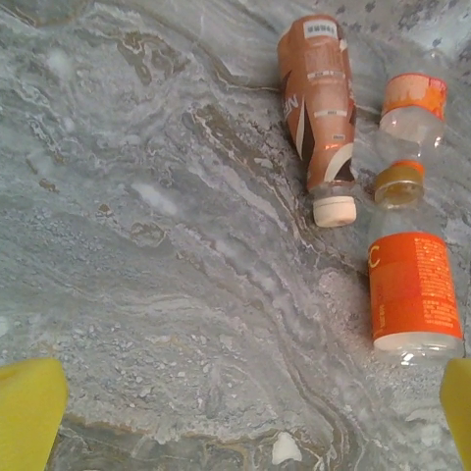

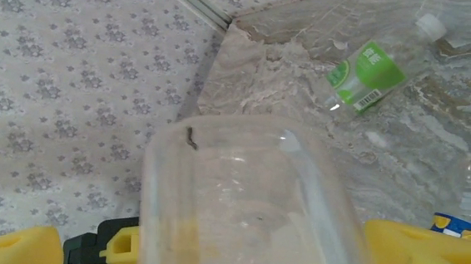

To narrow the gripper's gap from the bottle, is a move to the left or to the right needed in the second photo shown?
right
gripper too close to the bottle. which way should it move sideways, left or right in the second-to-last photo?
left
